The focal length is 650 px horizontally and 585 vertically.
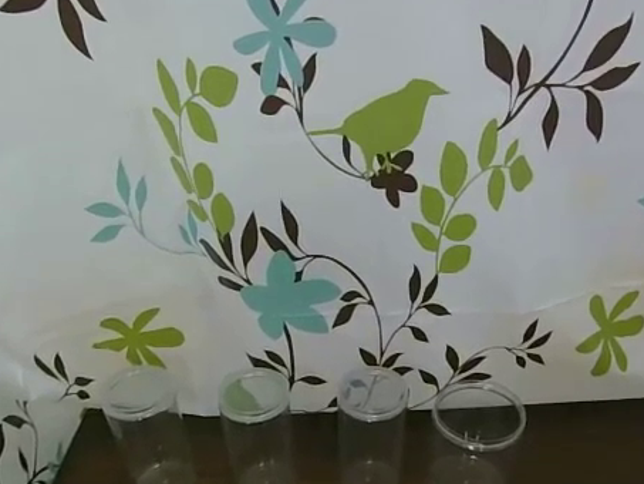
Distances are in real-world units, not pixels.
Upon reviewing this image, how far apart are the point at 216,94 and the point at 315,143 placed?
0.091 metres

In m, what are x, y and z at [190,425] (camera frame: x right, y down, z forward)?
(-0.154, 0.241, 0.764)

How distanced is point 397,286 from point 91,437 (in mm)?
464

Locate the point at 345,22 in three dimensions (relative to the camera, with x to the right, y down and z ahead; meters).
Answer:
(0.018, -0.181, 0.503)

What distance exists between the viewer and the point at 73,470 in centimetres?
78.7

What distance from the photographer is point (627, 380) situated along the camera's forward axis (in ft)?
2.605

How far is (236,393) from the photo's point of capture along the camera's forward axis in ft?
2.613

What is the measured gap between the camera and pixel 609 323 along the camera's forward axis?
0.739m

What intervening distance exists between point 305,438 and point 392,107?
0.428 metres

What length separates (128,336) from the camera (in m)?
0.763

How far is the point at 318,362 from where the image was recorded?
2.462ft

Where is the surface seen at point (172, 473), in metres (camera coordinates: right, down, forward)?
(-0.177, 0.305, 0.766)

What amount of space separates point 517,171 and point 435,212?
0.279 ft

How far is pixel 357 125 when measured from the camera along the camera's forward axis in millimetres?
555

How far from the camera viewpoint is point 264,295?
68.7cm

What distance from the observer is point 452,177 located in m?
0.579

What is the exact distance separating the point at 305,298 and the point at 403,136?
22.5cm
